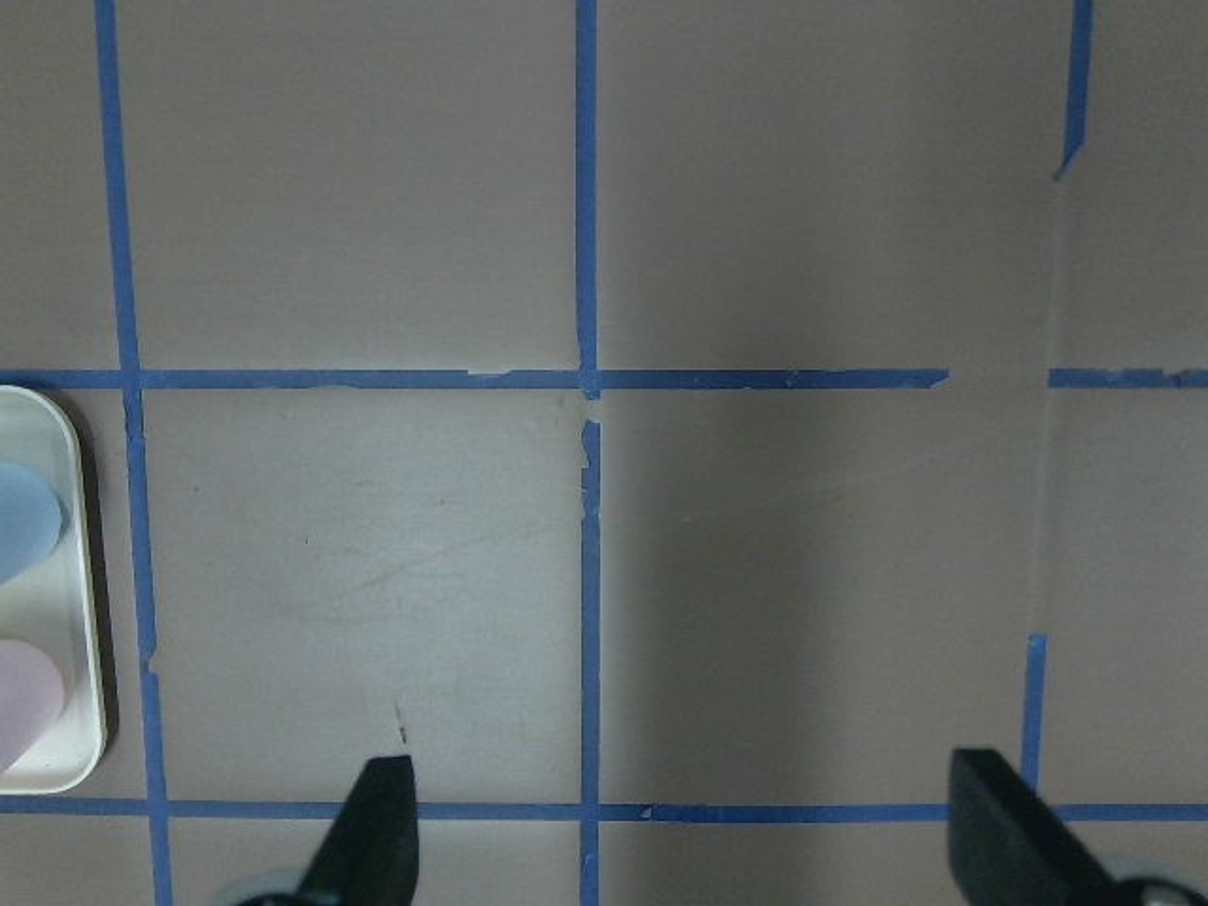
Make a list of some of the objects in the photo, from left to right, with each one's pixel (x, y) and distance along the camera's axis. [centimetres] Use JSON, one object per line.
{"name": "light blue cup", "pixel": [31, 514], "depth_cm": 44.6}
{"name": "white tray", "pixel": [50, 606], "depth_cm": 47.5}

